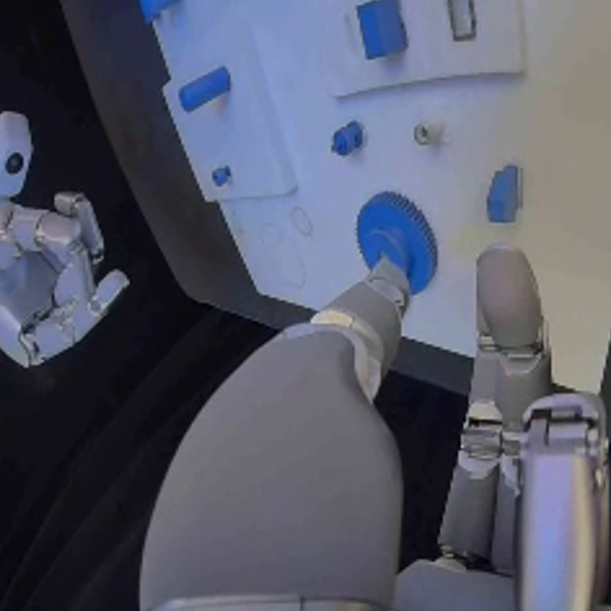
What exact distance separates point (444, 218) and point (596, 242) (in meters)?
0.087

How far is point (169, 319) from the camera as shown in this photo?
43.70 inches

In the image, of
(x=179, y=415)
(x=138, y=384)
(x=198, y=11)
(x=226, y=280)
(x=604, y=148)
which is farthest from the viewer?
(x=138, y=384)

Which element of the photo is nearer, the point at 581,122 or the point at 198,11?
the point at 581,122

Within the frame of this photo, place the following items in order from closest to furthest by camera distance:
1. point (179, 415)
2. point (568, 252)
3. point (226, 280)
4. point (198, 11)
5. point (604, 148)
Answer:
point (604, 148), point (568, 252), point (198, 11), point (226, 280), point (179, 415)

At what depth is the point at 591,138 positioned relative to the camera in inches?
4.33

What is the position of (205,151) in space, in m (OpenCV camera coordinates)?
(-0.094, -0.110, 0.314)

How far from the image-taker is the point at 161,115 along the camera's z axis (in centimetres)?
38.3

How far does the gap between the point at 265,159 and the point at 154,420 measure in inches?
30.62

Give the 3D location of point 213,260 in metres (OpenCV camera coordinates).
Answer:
(-0.124, -0.049, 0.478)

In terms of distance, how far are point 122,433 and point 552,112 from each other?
107.1cm

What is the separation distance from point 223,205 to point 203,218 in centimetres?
7.5

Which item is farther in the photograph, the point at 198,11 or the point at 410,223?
the point at 198,11

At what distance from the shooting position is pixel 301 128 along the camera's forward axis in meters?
0.236

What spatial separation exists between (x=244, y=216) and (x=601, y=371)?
0.323 metres

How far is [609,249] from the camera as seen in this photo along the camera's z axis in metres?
0.123

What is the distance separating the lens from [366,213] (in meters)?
0.220

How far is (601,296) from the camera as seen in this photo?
0.136m

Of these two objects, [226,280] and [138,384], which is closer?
[226,280]

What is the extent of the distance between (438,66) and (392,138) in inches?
1.97

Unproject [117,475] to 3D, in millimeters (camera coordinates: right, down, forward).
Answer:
(-500, 317, 823)

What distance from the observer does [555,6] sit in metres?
0.098

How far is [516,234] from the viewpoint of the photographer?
0.159m
